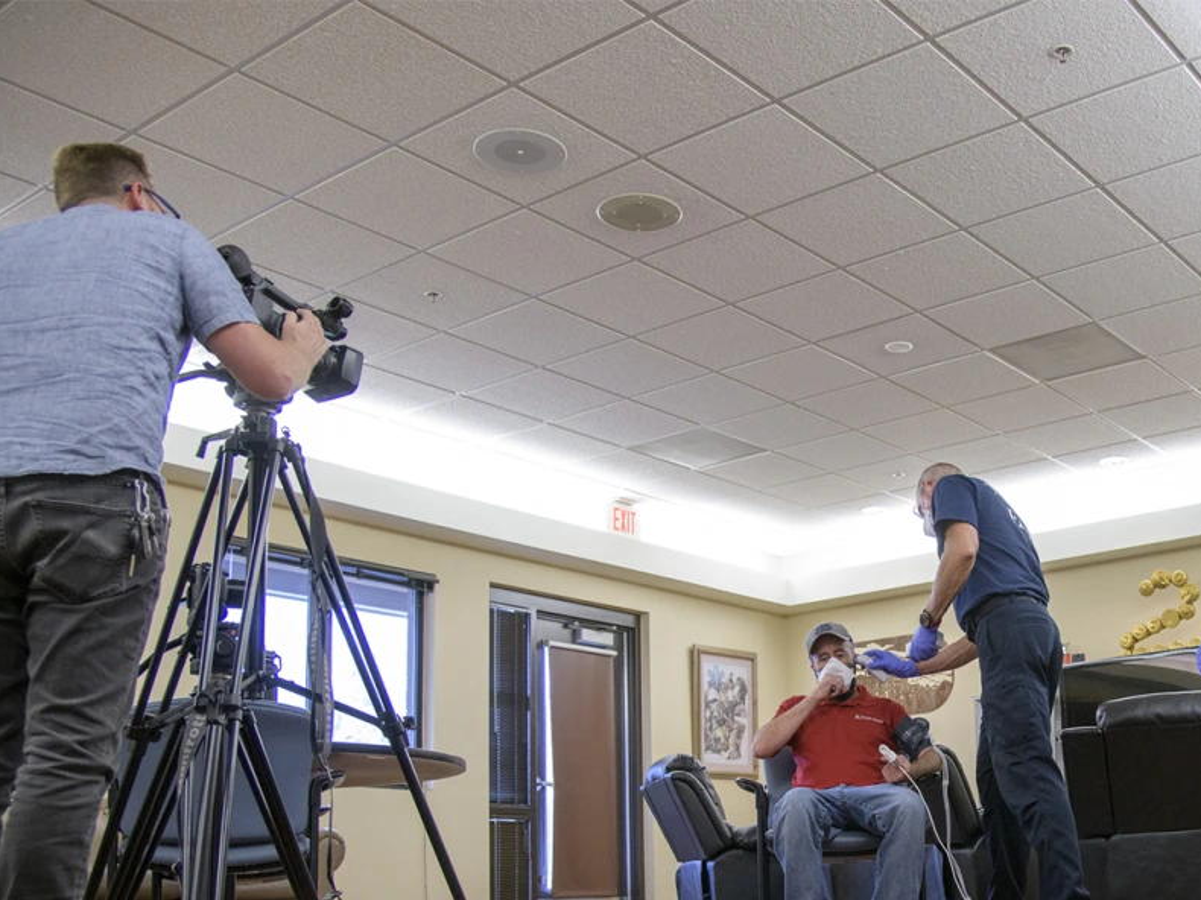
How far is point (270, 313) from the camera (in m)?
2.438
